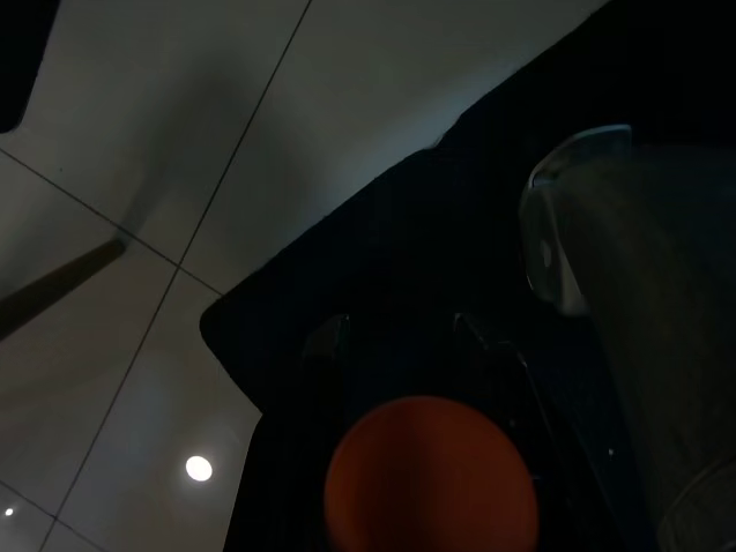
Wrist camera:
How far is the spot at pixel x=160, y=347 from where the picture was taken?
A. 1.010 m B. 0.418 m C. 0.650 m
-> C.
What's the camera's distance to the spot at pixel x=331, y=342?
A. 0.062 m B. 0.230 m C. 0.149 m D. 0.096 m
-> D.
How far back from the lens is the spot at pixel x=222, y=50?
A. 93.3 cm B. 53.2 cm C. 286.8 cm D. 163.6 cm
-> B.
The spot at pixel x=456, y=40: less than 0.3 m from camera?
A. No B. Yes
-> A.
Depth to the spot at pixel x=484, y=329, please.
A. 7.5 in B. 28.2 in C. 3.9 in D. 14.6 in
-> C.
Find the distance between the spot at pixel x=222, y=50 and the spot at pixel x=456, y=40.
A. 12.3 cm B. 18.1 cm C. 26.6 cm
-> C.
